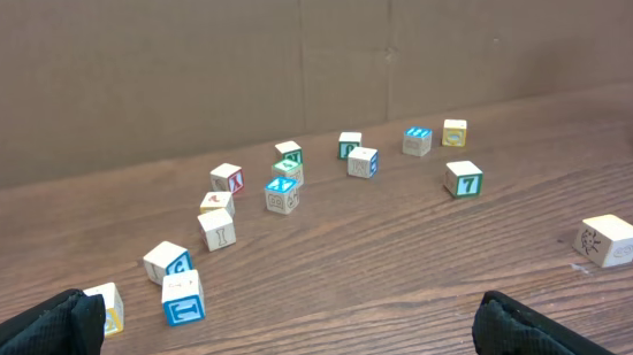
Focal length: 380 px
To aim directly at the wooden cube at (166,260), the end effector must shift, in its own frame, down.
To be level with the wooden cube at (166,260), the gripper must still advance 20.2 centimetres.
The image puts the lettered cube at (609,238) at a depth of 30.6 centimetres.
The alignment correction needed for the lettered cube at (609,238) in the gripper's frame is 27.8 centimetres right and 10.6 centimetres down.
